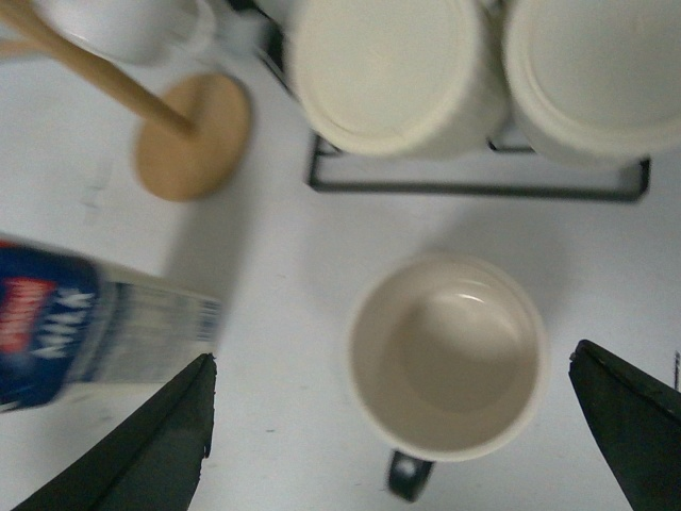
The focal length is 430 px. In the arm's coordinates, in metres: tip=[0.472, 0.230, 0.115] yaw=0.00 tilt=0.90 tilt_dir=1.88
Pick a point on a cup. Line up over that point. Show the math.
Cup: at (448, 348)
Where the gripper would land: (456, 383)
Gap right in the image ≈ -0.003 m
Gap up in the image ≈ 0.022 m
Image right, in the arm's axes = (cos(yaw), sin(yaw)) = (cos(0.00), sin(0.00)) = (1.000, 0.000)
Image up, in the arm's axes = (-sin(yaw), cos(yaw)) = (0.000, 1.000)
Move = gap right * image right + gap up * image up = -0.003 * (1.000, 0.000) + 0.022 * (0.000, 1.000) = (-0.003, 0.022) m
Target = tip + move = (0.472, 0.230) + (-0.003, 0.022) = (0.469, 0.252) m
Length of the move = sqrt((-0.003)^2 + 0.022^2) = 0.022 m
Lined up to begin with (within 0.02 m)? 0.022 >= 0.02, so no
